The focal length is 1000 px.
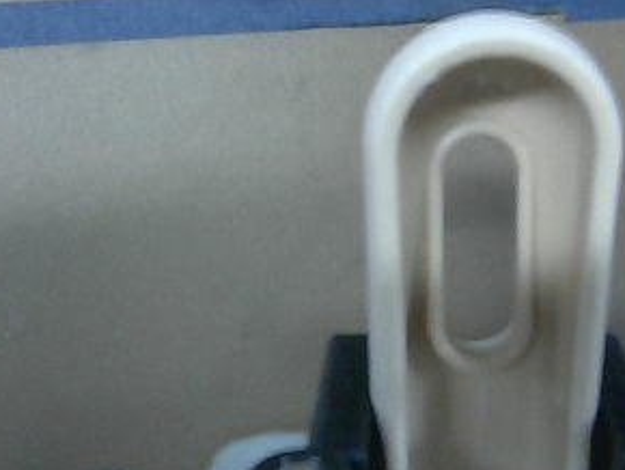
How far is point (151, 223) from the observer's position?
0.230m

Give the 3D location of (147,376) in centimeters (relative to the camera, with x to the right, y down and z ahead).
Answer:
(-3.7, 3.1, 23.1)

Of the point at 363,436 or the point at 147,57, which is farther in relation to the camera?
the point at 147,57

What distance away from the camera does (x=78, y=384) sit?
0.231m

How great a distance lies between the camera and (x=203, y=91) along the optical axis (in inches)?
9.04

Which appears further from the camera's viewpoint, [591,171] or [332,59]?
[332,59]

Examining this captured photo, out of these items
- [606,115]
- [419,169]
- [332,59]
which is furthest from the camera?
[332,59]

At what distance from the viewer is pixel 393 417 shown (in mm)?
135

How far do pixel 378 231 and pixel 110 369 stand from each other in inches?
4.64

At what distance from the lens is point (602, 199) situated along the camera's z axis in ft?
0.419

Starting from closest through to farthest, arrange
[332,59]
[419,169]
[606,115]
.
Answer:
[606,115], [419,169], [332,59]

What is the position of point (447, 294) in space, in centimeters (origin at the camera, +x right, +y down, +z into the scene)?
(3.0, 1.3, 22.3)

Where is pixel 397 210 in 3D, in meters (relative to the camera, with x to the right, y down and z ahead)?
(0.011, -0.003, 0.130)

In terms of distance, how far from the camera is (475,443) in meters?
0.164

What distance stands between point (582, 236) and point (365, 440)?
0.040m

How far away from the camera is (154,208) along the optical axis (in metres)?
0.230

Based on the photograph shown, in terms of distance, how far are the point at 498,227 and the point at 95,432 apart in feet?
0.331

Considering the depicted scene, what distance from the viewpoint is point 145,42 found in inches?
9.05

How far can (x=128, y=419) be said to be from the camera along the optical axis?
0.758 ft

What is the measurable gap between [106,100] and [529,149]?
114 millimetres

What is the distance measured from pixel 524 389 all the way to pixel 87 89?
125 millimetres

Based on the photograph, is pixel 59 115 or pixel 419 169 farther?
pixel 59 115
